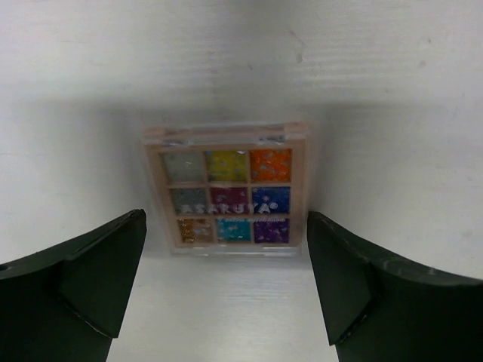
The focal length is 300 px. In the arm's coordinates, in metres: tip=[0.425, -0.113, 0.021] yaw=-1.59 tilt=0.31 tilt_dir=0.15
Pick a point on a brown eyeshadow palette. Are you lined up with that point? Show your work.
Brown eyeshadow palette: pixel (230, 194)
Where the gripper would land: (225, 217)
Error right in the image ≈ 0.004 m
Error up in the image ≈ 0.016 m
Image right, in the arm's axes = (cos(yaw), sin(yaw)) = (cos(-1.59), sin(-1.59)) = (-0.019, -1.000)
Image up, in the arm's axes = (-sin(yaw), cos(yaw)) = (1.000, -0.019)
Move = error right × image right + error up × image up = 0.004 × (-0.019, -1.000) + 0.016 × (1.000, -0.019) = (0.016, -0.004) m
New position = tip + move = (0.425, -0.113) + (0.016, -0.004) = (0.441, -0.117) m
Distance to move = √(0.016² + (-0.004)²) = 0.016 m
Lined up (within 0.02 m)? 0.016 < 0.02, so yes
